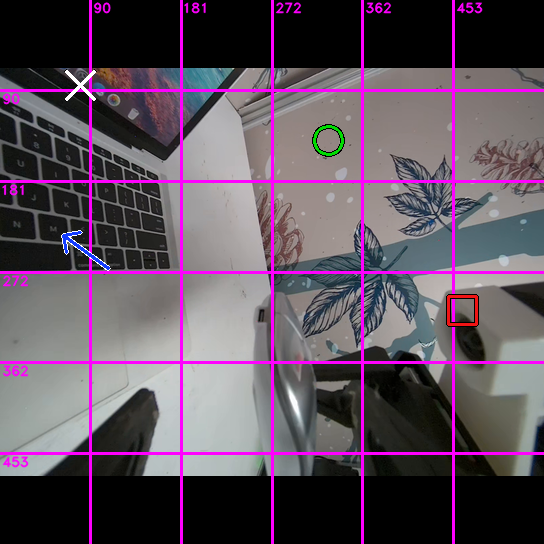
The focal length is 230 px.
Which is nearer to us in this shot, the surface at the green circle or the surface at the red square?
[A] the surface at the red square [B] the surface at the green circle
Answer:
A
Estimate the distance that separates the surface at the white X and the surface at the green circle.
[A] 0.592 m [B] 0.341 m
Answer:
A
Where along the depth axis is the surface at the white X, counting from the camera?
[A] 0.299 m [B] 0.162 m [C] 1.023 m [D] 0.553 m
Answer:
B
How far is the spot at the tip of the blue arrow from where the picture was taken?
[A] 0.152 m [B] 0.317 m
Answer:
A
